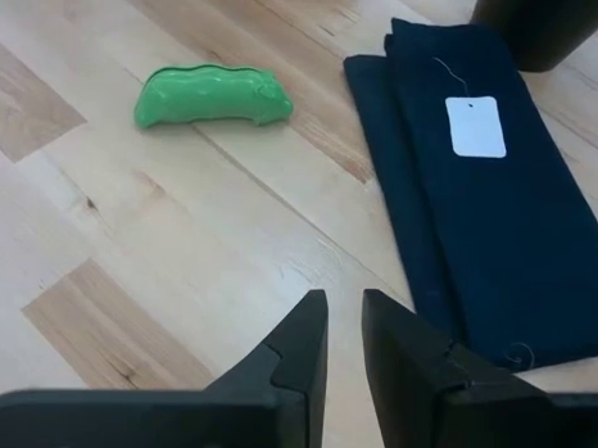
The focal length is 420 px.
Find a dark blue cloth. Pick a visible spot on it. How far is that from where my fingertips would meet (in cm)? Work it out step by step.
Where the fingertips would meet: at (346, 305), depth ~ 10.9 cm
Dark blue cloth: at (522, 286), depth ~ 22.8 cm
Forward = object depth - fingertip depth = 22.8 - 10.9 = 11.9 cm
Right of the fingertips ~ 10.8 cm
Down from the fingertips ~ 1.0 cm
Distance = sqrt(forward**2 + right**2 + down**2) = sqrt(11.9**2 + 10.8**2 + 1.0**2) = 16.1 cm
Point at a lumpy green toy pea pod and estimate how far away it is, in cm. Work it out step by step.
Location: (205, 91)
Edges: (140, 97), (284, 92)
Size in pixels = sqrt((284 - 140)**2 + (97 - 92)**2) = 144 px
Physical size ~ 8.4 cm
Depth = focal length * physical size / size in pixels = 420 * 8.4 / 144 = 24.5 cm
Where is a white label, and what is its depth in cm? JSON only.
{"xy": [476, 130], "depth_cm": 27.9}
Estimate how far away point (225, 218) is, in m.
0.232
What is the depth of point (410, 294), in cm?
22.7
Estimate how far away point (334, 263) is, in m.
0.229
